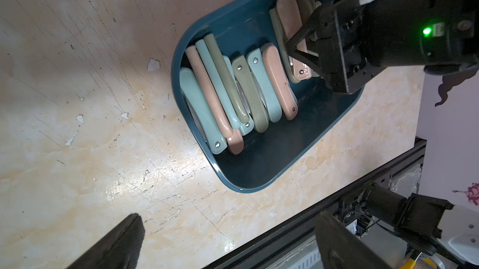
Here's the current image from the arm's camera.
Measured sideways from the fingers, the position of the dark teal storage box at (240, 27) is 17 mm to the right.
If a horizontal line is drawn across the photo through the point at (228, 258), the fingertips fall above it.
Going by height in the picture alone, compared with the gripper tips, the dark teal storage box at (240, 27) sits higher.
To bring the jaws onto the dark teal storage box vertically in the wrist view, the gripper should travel 84 mm up.
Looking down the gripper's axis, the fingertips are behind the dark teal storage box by 180 mm.
